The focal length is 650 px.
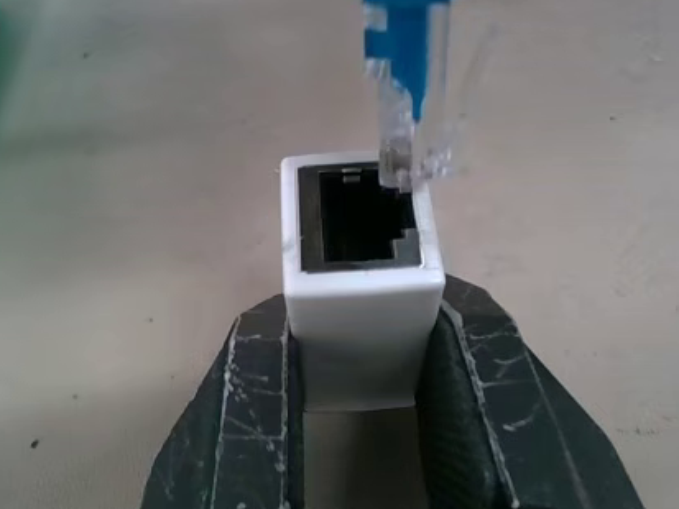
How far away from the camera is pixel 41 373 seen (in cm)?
10.5

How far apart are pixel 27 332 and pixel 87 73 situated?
0.074 m

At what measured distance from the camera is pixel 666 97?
135 mm

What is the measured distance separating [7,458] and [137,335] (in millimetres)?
28

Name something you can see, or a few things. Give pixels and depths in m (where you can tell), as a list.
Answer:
- white coupler (355, 281): 0.075 m
- clear plug (415, 122)

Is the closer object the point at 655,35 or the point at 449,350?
the point at 449,350

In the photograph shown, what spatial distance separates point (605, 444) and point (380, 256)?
0.037 metres

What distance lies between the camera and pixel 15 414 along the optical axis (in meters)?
0.101

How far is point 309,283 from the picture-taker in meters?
0.074

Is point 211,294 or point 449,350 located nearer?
point 449,350

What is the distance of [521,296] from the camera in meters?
0.110

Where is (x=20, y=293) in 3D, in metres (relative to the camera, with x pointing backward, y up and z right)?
(-0.116, -0.007, -0.059)

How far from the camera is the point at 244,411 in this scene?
6.5cm

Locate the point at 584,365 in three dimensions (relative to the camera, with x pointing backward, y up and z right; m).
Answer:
(-0.102, -0.017, 0.038)

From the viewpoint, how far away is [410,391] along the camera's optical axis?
9.0 centimetres

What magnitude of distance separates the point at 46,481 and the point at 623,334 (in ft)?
0.303

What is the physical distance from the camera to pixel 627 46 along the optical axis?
14.4 centimetres

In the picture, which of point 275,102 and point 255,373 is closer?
point 255,373
